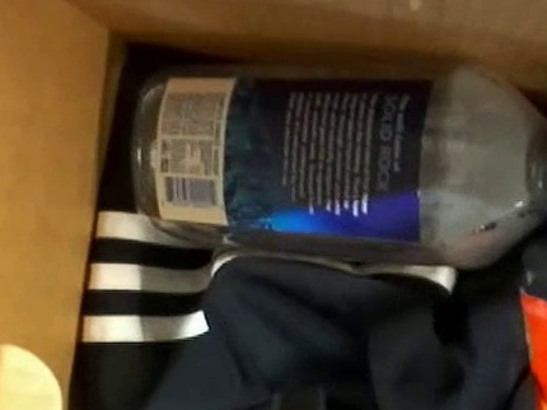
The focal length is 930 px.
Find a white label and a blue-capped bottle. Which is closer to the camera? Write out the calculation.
White label: pixel (191, 133), depth ≈ 31.6 cm
Blue-capped bottle: pixel (378, 164), depth ≈ 28.5 cm
Depths: 28.5 < 31.6
Closer to the camera: blue-capped bottle
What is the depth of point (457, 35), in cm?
25.1
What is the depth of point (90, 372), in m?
0.340
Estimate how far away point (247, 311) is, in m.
0.332
